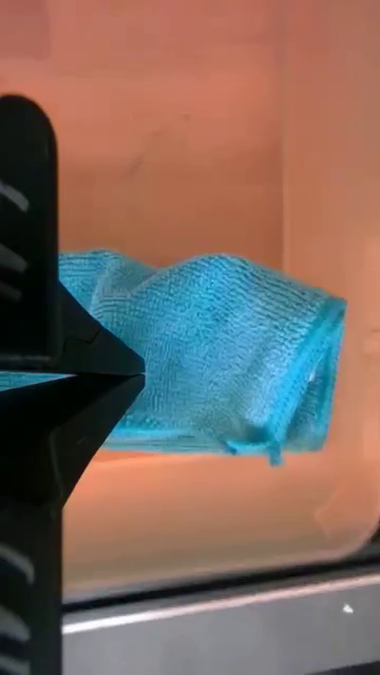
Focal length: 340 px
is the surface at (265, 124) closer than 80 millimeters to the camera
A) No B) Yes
A

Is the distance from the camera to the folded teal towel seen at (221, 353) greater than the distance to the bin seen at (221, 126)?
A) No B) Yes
A

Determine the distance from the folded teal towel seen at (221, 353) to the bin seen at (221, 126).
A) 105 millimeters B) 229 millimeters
A

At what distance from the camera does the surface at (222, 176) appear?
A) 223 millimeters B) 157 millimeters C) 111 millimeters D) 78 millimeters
B

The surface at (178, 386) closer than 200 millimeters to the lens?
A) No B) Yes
B

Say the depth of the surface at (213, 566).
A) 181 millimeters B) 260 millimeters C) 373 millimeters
A

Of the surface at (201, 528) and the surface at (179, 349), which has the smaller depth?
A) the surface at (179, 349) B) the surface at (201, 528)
A

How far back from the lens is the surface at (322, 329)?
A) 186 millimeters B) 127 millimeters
B

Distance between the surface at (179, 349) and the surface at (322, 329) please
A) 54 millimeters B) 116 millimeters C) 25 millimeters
A

